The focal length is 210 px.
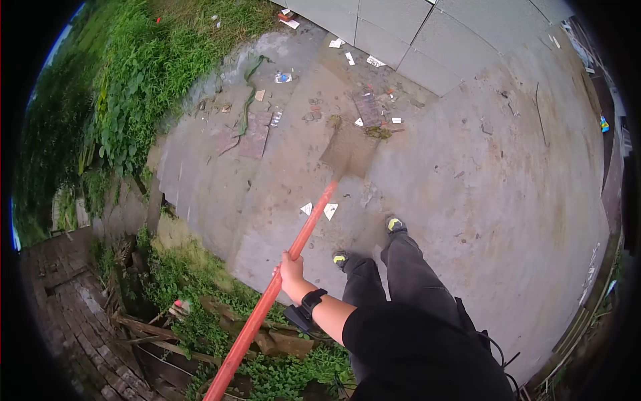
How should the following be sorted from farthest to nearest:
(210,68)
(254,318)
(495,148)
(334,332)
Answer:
(210,68) → (495,148) → (254,318) → (334,332)

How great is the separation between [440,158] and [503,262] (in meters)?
0.972

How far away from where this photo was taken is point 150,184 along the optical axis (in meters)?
2.489

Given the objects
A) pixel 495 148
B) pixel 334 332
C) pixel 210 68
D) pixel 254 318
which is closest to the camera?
pixel 334 332

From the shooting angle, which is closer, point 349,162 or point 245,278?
point 349,162

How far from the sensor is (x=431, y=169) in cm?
102.8

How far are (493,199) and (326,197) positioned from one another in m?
1.123

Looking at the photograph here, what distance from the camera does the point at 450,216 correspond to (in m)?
1.059

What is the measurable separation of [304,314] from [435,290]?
33.9cm

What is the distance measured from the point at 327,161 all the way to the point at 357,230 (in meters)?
0.402

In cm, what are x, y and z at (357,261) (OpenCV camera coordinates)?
(16.2, 29.2, 100.1)

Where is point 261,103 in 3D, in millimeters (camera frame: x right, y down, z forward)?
(-413, -649, 1174)

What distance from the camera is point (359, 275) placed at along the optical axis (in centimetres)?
90.1

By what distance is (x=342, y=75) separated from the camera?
1002 millimetres

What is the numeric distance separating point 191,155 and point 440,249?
2.101 metres

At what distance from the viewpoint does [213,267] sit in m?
2.378

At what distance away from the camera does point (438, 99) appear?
3.155 ft

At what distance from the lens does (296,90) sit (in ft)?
3.374

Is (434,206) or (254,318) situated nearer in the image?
(254,318)

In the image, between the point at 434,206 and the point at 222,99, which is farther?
the point at 222,99

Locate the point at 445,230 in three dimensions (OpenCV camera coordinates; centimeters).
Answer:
(72.0, 15.9, 106.8)

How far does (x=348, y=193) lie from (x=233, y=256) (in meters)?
0.820

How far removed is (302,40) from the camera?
105.0cm
